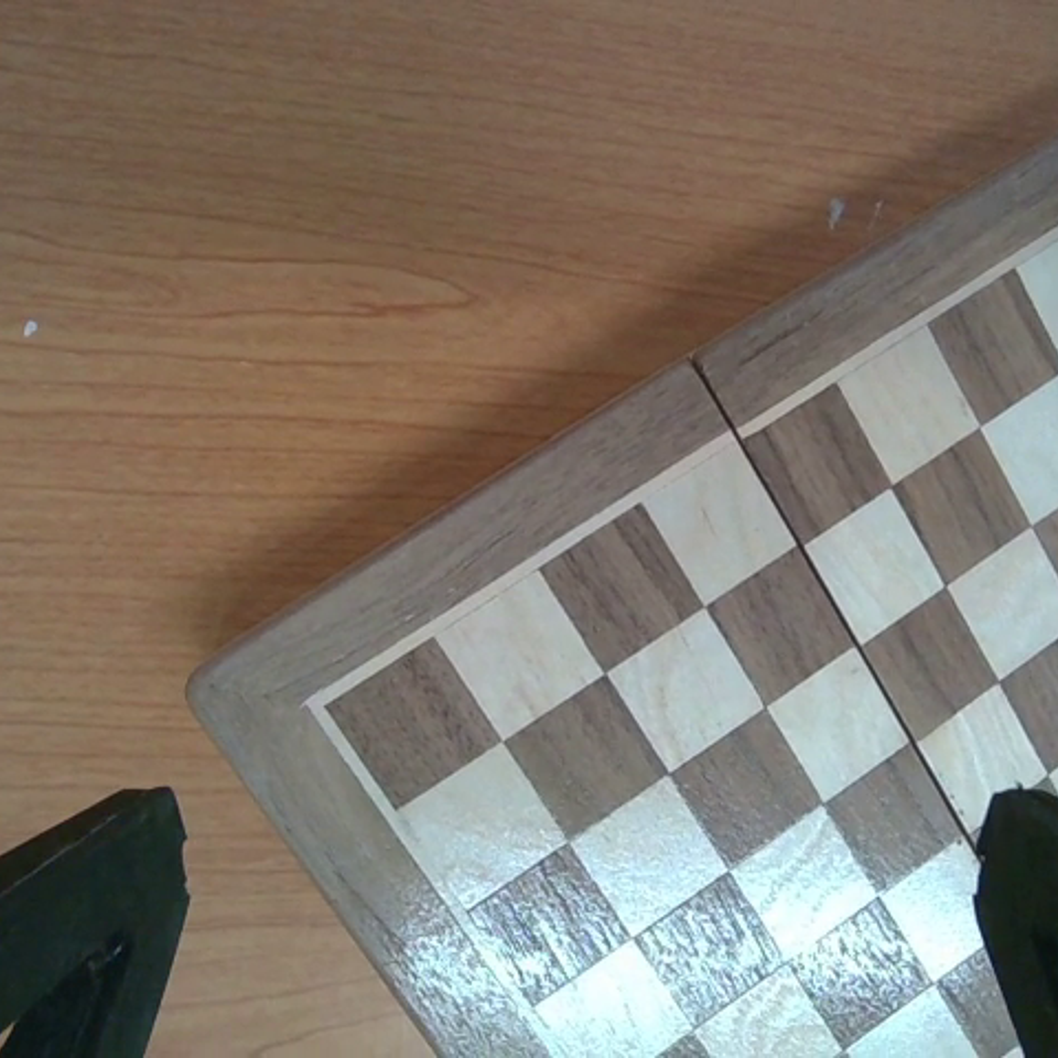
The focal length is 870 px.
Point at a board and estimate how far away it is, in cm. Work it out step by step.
Position in the image: (635, 754)
Edge pixels: (651, 382), (988, 964)
Span in pixels = sqrt((988 - 651)^2 + (964 - 382)^2) = 673 px
Real span ≈ 18.1 cm
Distance from the camera = focal length * real span / span in pixels = 870 * 18.1 / 673 = 23.4 cm
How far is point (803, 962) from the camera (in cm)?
22.3
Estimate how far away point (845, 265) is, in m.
0.22
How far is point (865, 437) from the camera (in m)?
0.22
